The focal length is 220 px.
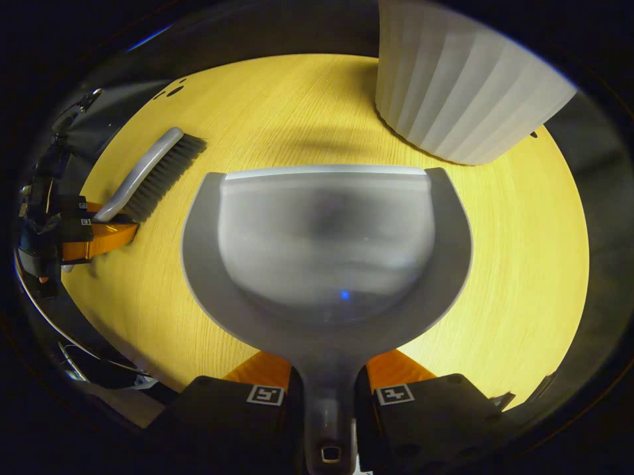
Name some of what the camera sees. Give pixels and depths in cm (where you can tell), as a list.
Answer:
- garbage bin [462,99]
- empty dustpan [326,245]: 16.2 cm

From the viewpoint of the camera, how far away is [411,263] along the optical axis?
0.151m

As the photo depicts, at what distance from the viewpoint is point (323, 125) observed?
21.6cm

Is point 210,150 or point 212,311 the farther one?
point 210,150

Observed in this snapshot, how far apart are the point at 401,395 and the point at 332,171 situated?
0.562 feet

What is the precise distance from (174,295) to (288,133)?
0.237 metres

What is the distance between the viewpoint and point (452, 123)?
0.438 feet

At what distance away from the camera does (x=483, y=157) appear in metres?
0.164

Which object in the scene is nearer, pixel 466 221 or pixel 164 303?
pixel 466 221

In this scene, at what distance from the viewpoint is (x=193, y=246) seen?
0.134 metres

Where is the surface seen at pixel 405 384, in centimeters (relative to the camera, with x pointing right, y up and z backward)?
(3.6, -7.0, -6.2)

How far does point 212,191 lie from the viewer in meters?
0.163

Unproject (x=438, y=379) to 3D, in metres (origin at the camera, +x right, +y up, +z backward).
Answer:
(0.052, -0.070, -0.060)

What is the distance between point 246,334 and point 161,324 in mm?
154

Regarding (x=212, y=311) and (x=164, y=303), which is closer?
(x=212, y=311)

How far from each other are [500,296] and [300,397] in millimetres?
218

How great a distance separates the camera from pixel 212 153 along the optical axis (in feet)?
0.708

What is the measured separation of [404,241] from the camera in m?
0.157
